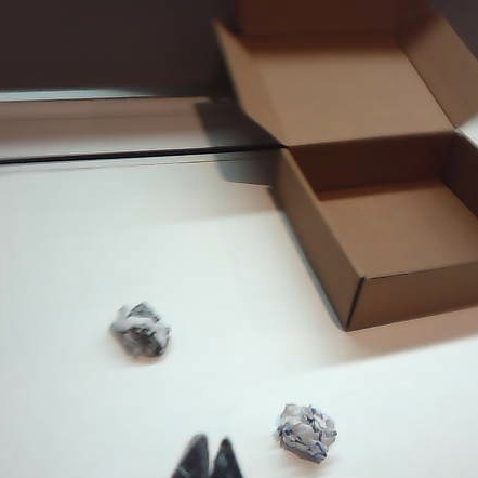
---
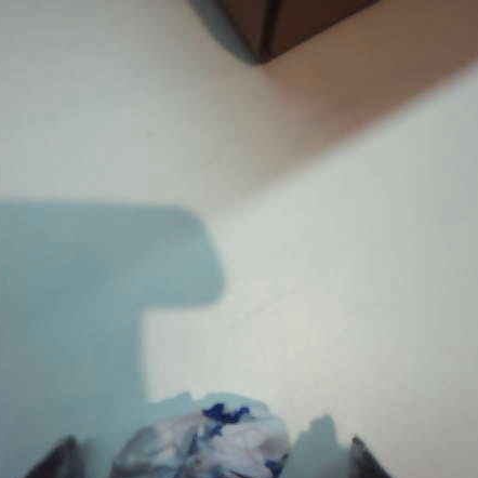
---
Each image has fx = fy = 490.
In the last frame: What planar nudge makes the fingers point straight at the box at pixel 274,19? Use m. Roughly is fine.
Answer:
0.01 m to the right, 0.07 m up.
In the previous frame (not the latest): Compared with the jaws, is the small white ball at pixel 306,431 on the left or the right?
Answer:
Right.
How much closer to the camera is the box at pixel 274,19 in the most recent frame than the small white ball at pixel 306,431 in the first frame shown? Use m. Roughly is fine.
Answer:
0.20 m.
